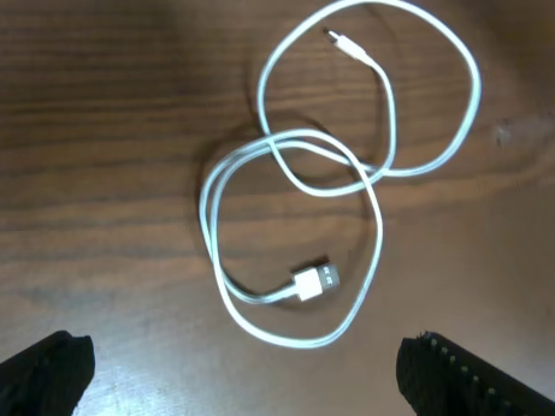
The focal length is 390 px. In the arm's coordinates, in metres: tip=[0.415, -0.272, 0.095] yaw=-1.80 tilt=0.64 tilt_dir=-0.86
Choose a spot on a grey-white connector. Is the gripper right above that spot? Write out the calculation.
Grey-white connector: at (316, 280)
Going straight down, the gripper lands at: (161, 294)
Offset right in the picture ≈ 0.084 m
Offset up in the picture ≈ 0.003 m
Picture right, in the arm's axes = (cos(yaw), sin(yaw)) = (cos(-1.80), sin(-1.80)) = (-0.227, -0.974)
Picture up, in the arm's axes = (-sin(yaw), cos(yaw)) = (0.974, -0.227)
Move = offset right × picture right + offset up × picture up = 0.084 × (-0.227, -0.974) + 0.003 × (0.974, -0.227) = (-0.016, -0.082) m
Target = tip + move = (0.415, -0.272) + (-0.016, -0.082) = (0.399, -0.354) m
Length of the move = √((-0.016)² + (-0.082)²) = 0.084 m
Lined up (within 0.02 m)? 0.084 ≥ 0.02, so no
